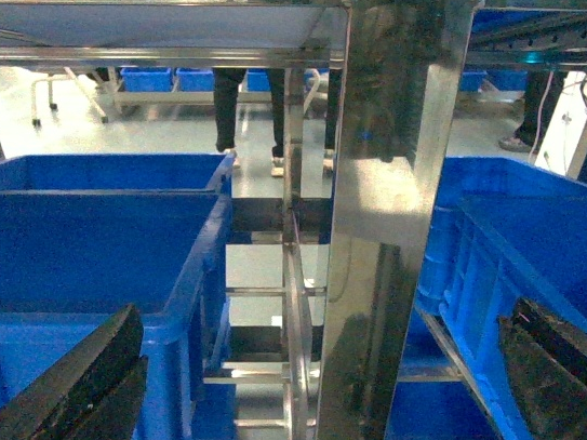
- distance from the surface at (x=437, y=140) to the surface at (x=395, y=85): 0.025 metres
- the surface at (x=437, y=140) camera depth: 0.147 metres
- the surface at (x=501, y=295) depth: 0.435 metres
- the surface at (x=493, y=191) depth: 0.999 metres
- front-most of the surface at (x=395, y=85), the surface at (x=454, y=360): The surface at (x=395, y=85)
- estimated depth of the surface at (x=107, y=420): 0.082 metres
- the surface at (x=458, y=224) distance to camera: 0.554 metres
